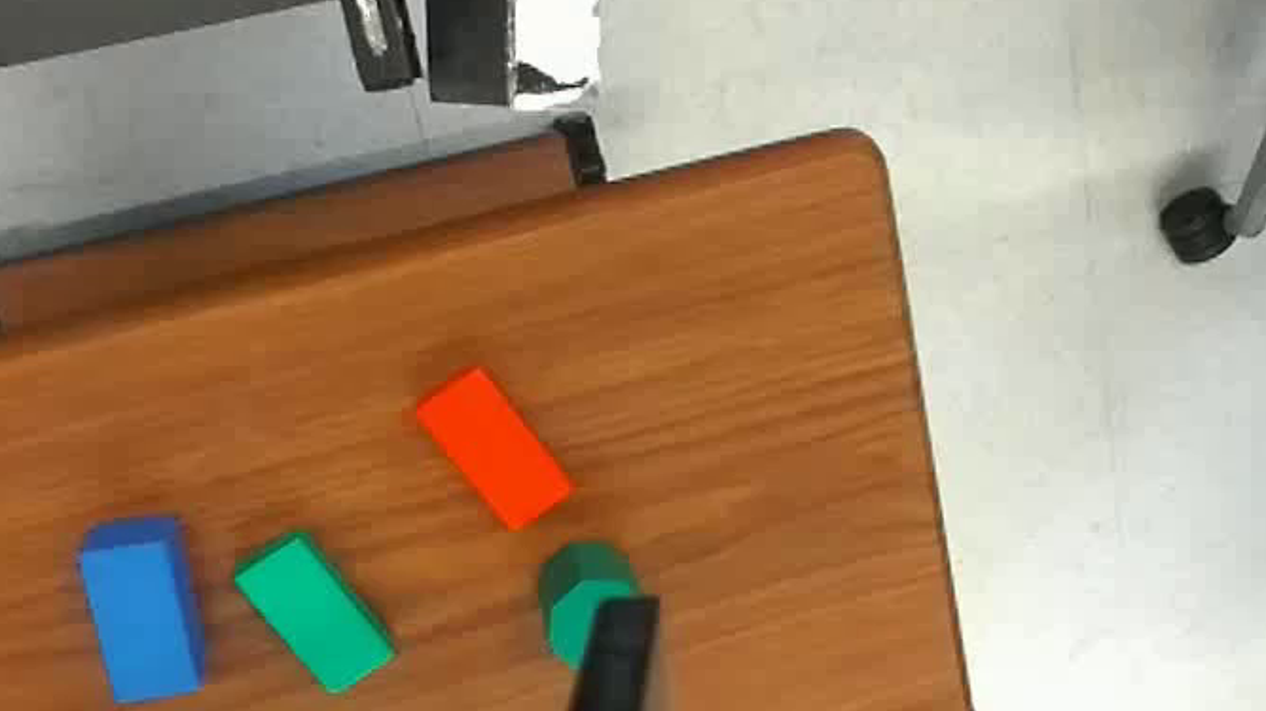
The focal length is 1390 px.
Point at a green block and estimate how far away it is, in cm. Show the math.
Position in the image: (302, 598)
Edge pixels: (262, 550), (368, 674)
Apparent size = sqrt((368 - 262)^2 + (674 - 550)^2) = 163 px
Actual size ≈ 6.1 cm
Distance = focal length * actual size / apparent size = 1390 * 6.1 / 163 = 52.0 cm
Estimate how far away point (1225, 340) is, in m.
1.40
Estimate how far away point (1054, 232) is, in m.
1.32
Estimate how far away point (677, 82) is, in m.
1.19
